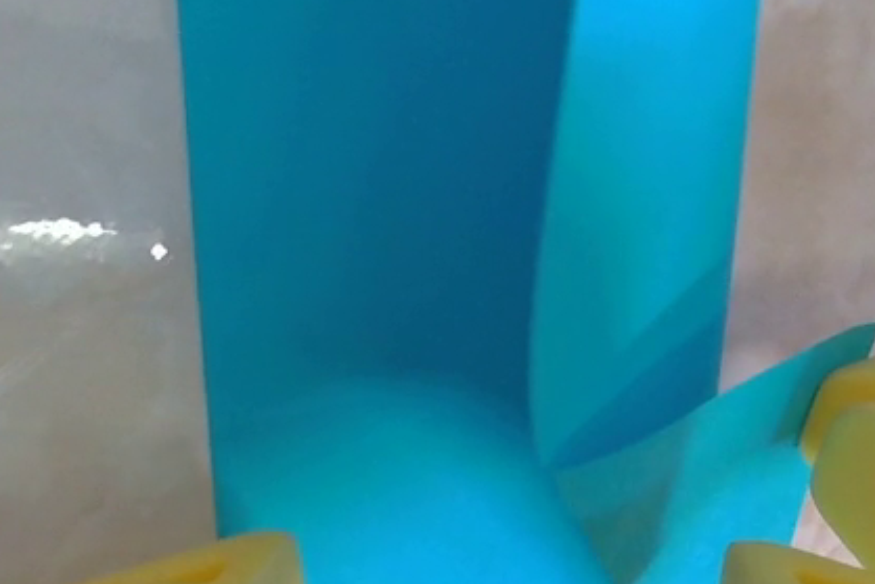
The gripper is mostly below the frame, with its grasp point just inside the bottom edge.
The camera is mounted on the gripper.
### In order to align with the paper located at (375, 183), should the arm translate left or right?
left

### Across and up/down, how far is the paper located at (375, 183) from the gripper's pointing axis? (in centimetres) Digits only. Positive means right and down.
(-1.8, -3.6)

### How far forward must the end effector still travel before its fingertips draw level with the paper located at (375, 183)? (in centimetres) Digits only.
3.2

